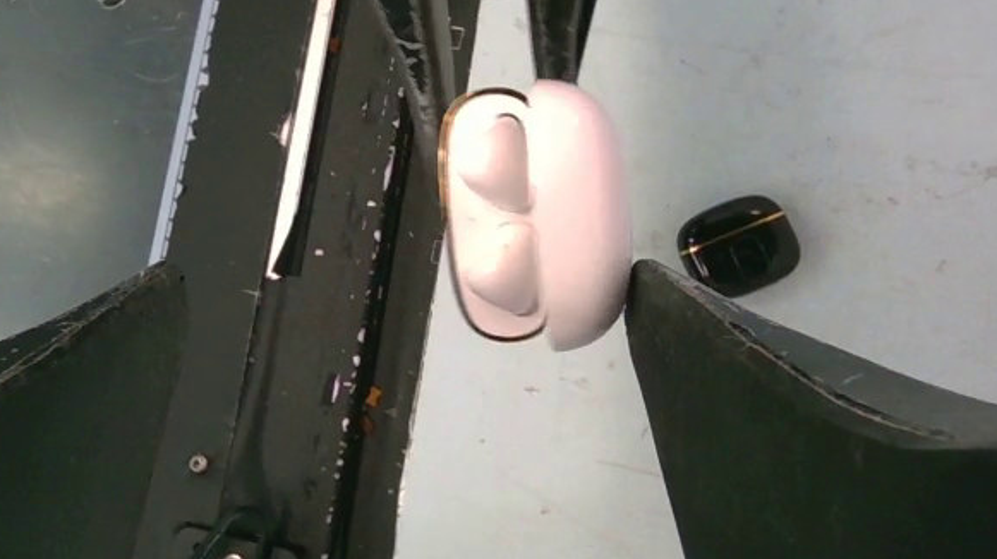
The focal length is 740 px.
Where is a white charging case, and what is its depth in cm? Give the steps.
Location: (534, 187)
Opposite edges: (446, 231), (626, 205)
Apparent span = √((626 - 446)² + (231 - 205)²) = 182 px
Actual span ≈ 3.6 cm
Distance from the camera = focal length × actual span / apparent span = 740 × 3.6 / 182 = 14.6 cm
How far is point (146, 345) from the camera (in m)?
0.127
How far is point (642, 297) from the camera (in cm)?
13.7
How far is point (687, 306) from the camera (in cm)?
11.5
